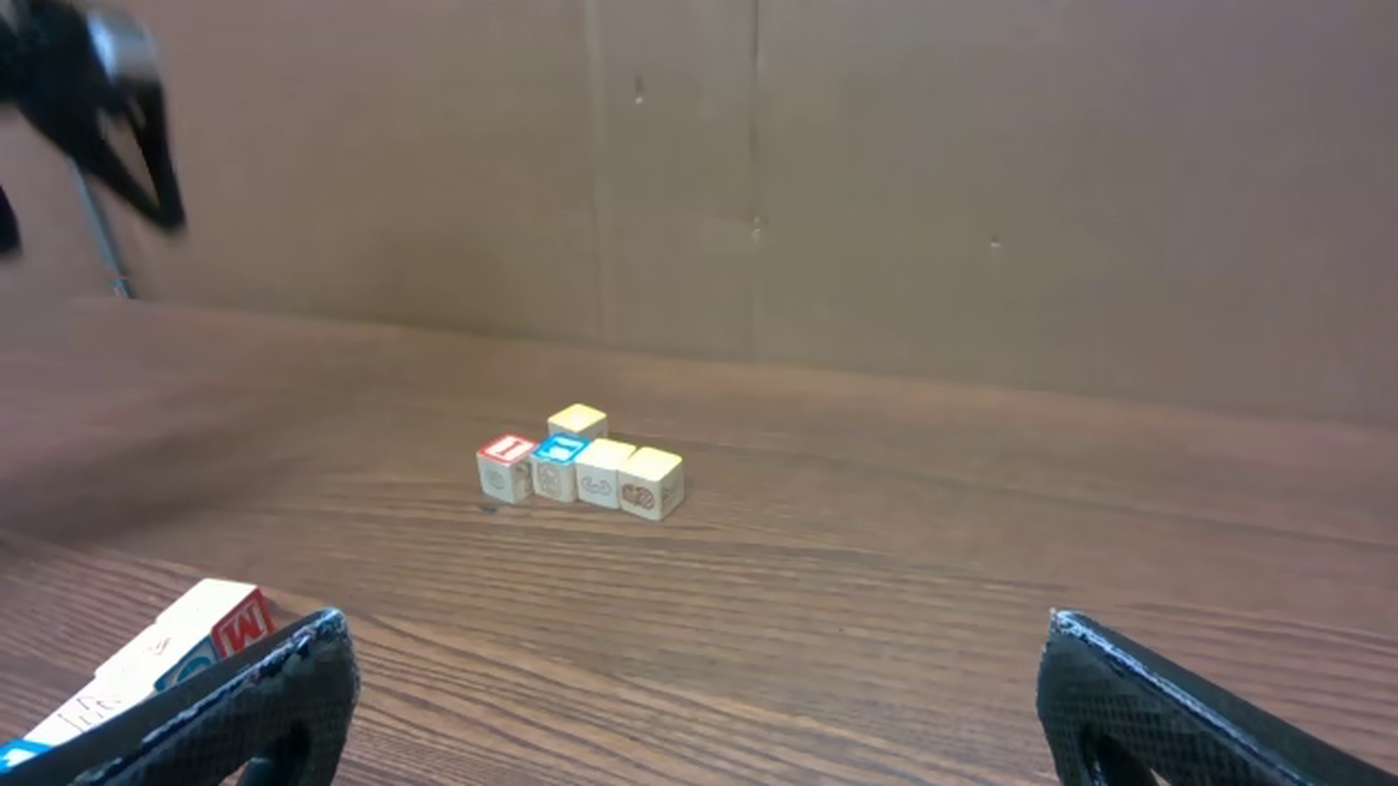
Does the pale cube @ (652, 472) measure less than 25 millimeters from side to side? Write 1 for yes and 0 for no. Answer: 0
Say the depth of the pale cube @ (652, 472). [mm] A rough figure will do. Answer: 425 millimeters.
